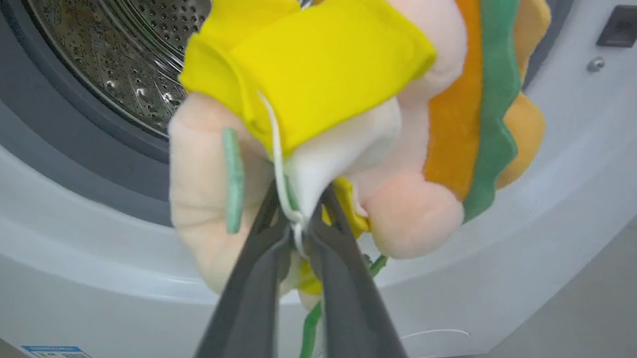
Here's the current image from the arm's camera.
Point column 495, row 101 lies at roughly 107 millimeters from the camera.
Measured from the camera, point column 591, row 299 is 578 millimeters away.
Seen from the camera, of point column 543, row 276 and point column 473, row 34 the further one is point column 543, row 276.
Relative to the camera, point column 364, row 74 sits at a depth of 86 millimeters.
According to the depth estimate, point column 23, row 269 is 249 millimeters from the camera.
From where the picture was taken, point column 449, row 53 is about 96 millimeters away.
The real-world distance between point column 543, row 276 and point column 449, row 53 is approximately 308 millimeters.
